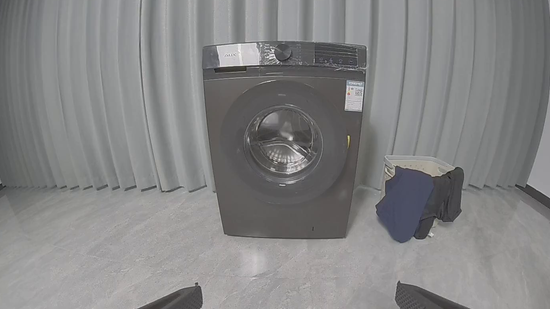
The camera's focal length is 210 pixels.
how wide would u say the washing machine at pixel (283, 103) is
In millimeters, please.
583

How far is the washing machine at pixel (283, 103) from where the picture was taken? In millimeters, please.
706

